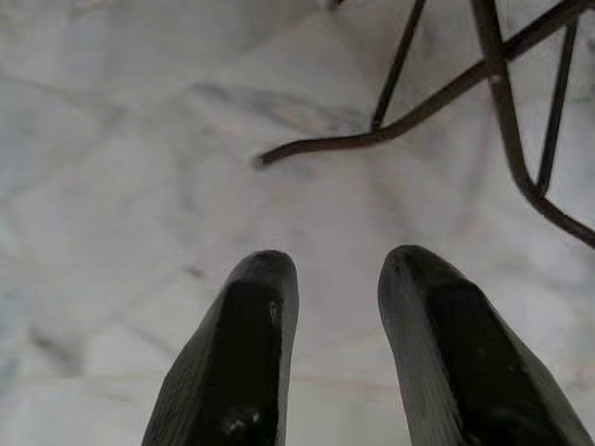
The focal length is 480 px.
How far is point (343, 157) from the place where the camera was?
872mm

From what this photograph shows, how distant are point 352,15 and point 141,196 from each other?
571 mm

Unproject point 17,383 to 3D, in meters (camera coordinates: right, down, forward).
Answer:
(-0.448, 0.256, 0.756)

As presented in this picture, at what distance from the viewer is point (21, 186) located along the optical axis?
88.8 cm

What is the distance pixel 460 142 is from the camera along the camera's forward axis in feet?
2.87

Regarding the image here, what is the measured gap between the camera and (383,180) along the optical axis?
85.5cm

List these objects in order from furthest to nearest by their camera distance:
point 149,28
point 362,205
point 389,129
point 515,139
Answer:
point 149,28 → point 362,205 → point 389,129 → point 515,139

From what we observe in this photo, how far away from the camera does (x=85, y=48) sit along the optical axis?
100.8 centimetres

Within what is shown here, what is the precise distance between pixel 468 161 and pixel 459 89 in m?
0.33

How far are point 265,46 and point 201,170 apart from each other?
30.6cm

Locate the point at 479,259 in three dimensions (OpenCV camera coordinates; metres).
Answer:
(0.303, 0.062, 0.787)

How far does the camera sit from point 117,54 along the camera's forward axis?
39.21 inches

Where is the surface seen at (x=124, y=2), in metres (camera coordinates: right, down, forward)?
(-0.380, -0.485, 1.060)

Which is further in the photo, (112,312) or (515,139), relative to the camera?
(112,312)

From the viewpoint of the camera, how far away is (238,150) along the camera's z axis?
0.89 m

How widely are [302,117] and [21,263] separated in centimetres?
56.7

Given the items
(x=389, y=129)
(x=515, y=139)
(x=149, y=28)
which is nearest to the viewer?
(x=515, y=139)

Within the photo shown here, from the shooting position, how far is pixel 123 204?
2.825ft

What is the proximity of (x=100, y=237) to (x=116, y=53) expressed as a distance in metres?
0.41

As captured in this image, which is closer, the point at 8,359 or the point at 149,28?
the point at 8,359

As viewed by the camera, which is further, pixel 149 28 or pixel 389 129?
pixel 149 28

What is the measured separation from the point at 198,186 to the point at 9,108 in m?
0.44

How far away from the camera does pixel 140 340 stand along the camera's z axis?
0.77 m
